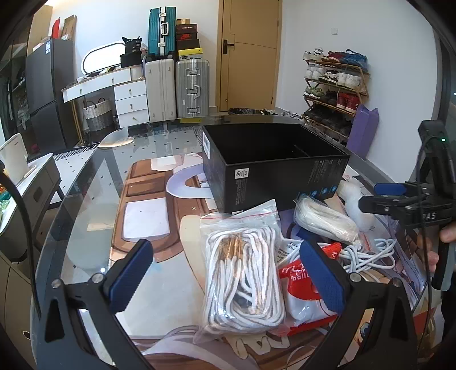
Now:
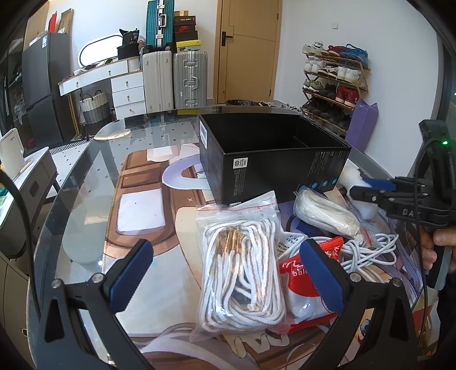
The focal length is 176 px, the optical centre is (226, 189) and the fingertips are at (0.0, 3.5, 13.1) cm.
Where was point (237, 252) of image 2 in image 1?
[239, 258]
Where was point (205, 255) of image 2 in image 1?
[208, 261]
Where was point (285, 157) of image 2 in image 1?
[285, 168]
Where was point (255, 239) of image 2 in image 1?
[256, 245]
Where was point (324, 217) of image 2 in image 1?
[323, 224]
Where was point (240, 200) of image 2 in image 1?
[242, 208]
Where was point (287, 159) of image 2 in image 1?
[287, 169]
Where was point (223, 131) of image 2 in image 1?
[225, 141]
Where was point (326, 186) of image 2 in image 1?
[325, 193]
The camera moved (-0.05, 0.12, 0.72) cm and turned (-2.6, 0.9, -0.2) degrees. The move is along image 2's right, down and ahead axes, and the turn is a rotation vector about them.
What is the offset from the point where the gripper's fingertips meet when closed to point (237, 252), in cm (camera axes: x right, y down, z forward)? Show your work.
In image 1: (239, 258)
Lens distortion: small
Corrected for the turn = (239, 258) rotated by (2.6, -0.9, 0.2) degrees = (236, 249)
Parallax in y = 249 − 252 = -3 px, too small to triangulate
Depth ≈ 12.3 cm
Right of the camera ≈ 0.8 cm
Down from the camera ≈ 4.6 cm
Offset = (right, down, depth) − fingertips = (0.8, 4.6, 12.3) − (0.0, 3.5, 13.1) = (0.8, 1.1, -0.8) cm
Between the fingers? yes
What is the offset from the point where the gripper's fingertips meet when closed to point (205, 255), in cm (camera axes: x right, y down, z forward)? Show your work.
In image 1: (208, 261)
Lens distortion: small
Corrected for the turn = (208, 261) rotated by (2.6, -0.9, 0.2) degrees = (205, 252)
Parallax in y = 252 − 255 = -3 px, too small to triangulate
Depth ≈ 13.6 cm
Right of the camera ≈ -1.8 cm
Down from the camera ≈ 5.4 cm
Offset = (right, down, depth) − fingertips = (-1.8, 5.4, 13.6) − (0.0, 3.5, 13.1) = (-1.8, 1.9, 0.5) cm
Between the fingers? no
